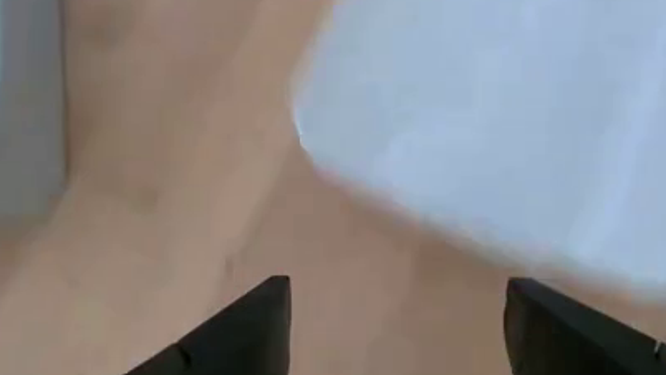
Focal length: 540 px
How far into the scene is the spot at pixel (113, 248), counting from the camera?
256 millimeters

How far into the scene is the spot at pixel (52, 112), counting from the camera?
256 millimeters

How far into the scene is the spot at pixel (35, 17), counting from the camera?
256 millimeters

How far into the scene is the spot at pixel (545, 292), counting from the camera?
94 millimeters

